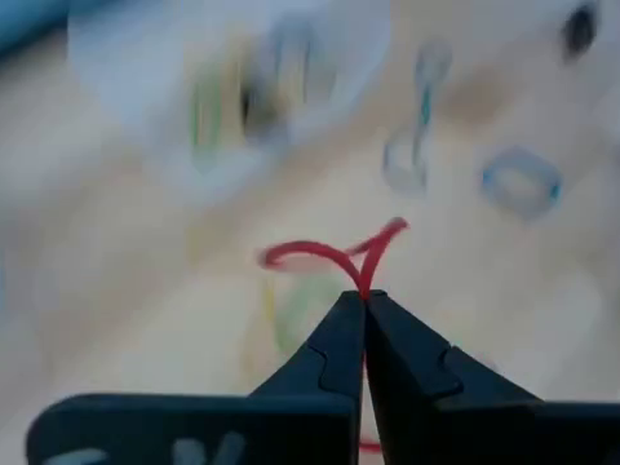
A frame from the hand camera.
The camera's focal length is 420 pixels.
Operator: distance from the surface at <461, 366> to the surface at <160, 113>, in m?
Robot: ~0.349 m
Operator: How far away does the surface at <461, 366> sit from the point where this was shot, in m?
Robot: The depth is 0.066 m.
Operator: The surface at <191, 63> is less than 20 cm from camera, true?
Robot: no
